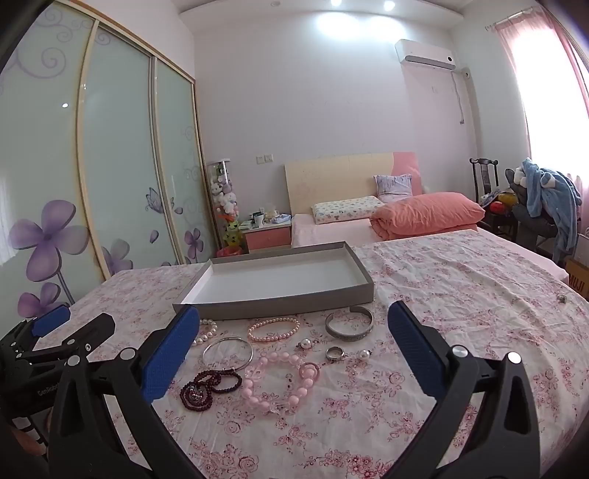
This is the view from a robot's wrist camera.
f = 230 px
Input: Which of these two is further from the camera: the spot at (158,364), the spot at (353,133)?
Output: the spot at (353,133)
Input: How far away from the viewer does the spot at (246,297) sit (m)?
Output: 0.4 metres
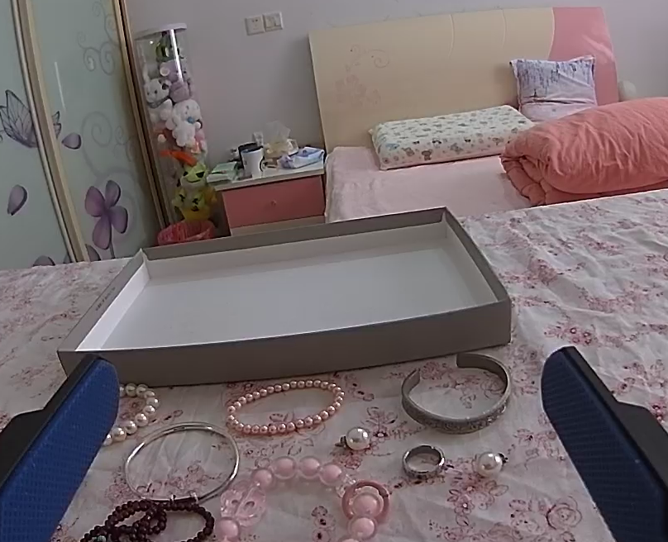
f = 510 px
Input: Which of these two is further from the camera: the spot at (15,316), the spot at (340,471)?
Output: the spot at (15,316)
Input: How far away from the viewer does the spot at (330,53) sit (m)?
Output: 2.1 metres
